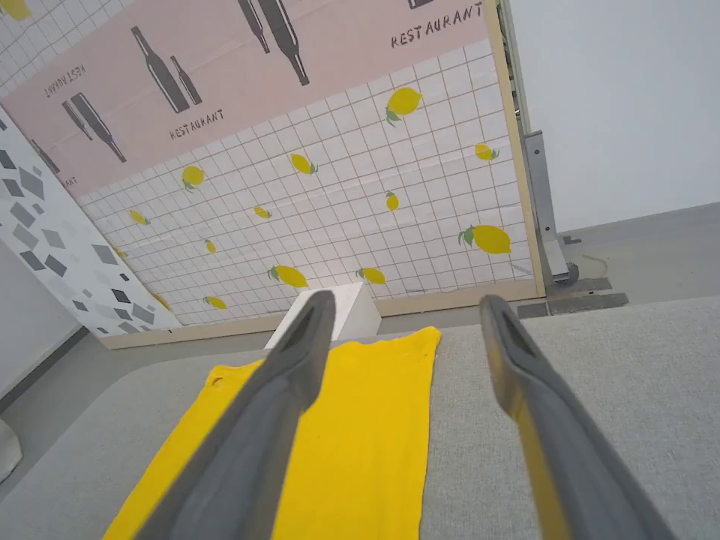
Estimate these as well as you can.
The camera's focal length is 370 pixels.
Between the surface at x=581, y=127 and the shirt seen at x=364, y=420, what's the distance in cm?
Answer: 83.9 cm
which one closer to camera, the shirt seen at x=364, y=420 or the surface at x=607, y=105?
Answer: the shirt seen at x=364, y=420
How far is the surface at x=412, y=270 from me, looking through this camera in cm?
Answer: 97.8 cm
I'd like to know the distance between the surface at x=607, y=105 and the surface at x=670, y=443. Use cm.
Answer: 80.5 cm
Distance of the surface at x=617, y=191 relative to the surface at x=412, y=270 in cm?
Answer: 55.8 cm
